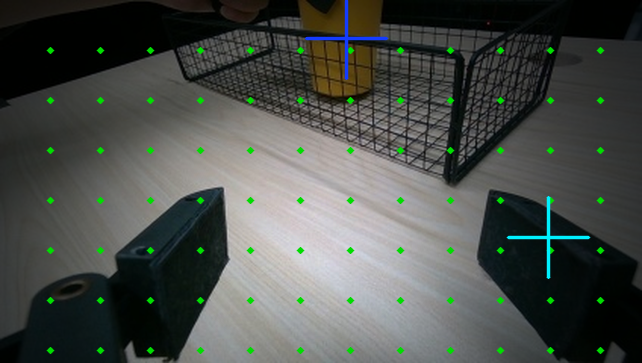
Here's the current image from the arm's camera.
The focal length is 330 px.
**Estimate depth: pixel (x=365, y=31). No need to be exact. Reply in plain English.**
That's 27 centimeters.

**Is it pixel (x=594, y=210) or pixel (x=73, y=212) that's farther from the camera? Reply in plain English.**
Probably pixel (x=73, y=212).

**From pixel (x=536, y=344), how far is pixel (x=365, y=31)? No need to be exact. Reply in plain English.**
24 centimeters or so.

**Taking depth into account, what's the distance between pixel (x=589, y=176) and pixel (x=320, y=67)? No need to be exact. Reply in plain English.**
Straight line: 21 centimeters.

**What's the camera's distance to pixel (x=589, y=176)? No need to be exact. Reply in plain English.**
Depth: 19 centimeters.

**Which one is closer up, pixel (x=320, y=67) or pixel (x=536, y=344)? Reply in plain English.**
pixel (x=536, y=344)

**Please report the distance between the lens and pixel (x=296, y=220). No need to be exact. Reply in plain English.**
About 19 centimeters from the camera.

